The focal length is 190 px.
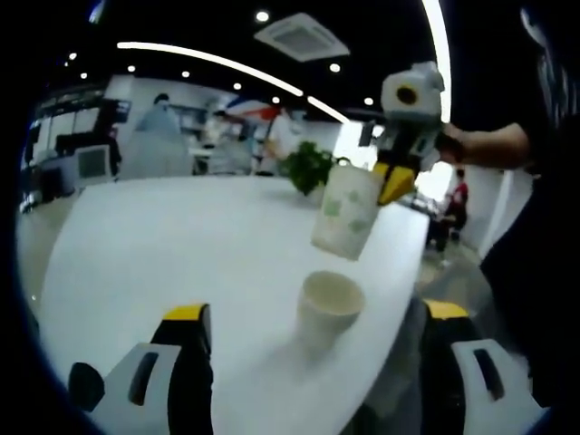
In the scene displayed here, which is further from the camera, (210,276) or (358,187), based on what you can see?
(210,276)

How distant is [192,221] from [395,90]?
1.818ft

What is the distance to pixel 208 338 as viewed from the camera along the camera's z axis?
7.8 centimetres

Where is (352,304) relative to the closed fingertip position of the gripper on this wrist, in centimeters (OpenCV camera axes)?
(4.8, 3.6, 6.6)

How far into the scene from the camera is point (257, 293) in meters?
0.31

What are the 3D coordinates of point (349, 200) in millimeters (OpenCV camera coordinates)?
(37, -20, 173)

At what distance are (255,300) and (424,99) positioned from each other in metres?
0.37

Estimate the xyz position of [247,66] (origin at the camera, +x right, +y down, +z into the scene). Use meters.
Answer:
(-1.187, -3.009, 2.670)

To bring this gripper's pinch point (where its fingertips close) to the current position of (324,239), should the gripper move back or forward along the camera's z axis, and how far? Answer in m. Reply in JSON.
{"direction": "forward", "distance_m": 0.057}

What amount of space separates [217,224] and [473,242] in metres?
5.31

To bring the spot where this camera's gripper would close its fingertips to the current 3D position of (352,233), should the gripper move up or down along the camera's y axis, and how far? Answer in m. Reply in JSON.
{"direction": "up", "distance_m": 0.041}

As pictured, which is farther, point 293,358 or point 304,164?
point 304,164

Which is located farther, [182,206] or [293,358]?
[182,206]

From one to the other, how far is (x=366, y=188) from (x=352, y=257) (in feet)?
0.22

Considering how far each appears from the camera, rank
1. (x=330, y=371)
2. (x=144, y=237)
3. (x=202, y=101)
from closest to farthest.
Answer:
(x=330, y=371), (x=144, y=237), (x=202, y=101)

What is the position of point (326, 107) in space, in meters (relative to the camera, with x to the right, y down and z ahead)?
(0.498, -3.328, 4.849)

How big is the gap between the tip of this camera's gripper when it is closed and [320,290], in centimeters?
8.6

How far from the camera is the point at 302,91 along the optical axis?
3.94m

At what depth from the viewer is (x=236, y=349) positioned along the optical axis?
0.20 metres

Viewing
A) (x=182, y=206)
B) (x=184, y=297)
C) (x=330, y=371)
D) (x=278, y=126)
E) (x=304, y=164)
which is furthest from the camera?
(x=278, y=126)

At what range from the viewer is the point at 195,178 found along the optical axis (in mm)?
943

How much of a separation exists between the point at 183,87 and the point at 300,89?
3025 millimetres

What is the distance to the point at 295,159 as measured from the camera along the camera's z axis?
0.86 m

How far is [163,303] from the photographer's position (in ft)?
0.70

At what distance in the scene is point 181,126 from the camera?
3.52 meters

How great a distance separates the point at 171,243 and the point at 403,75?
515 millimetres

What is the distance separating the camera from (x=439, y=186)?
13.287 ft
